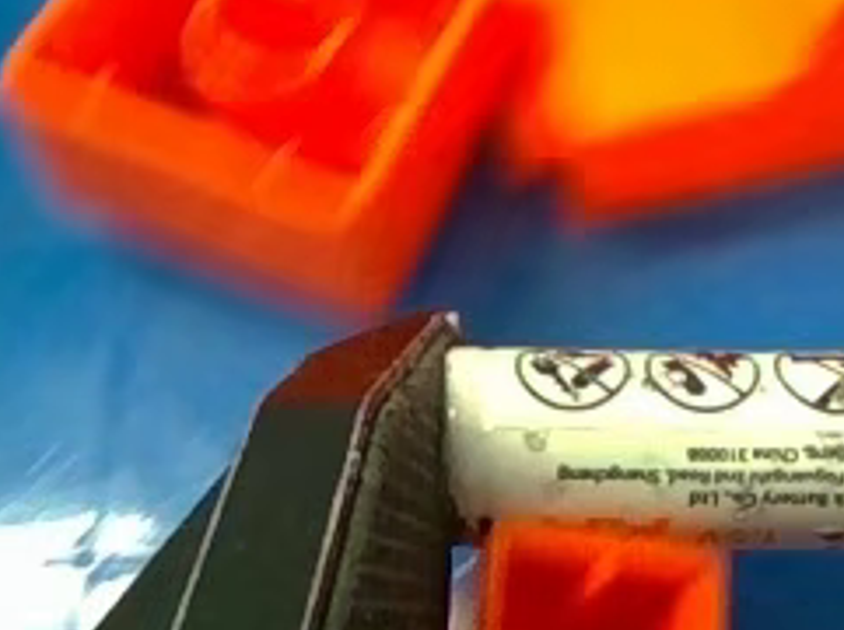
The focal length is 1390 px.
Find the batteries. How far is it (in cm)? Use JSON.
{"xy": [789, 442], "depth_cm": 9.7}
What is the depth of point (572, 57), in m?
0.127
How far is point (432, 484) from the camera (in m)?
0.094
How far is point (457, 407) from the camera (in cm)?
10.0
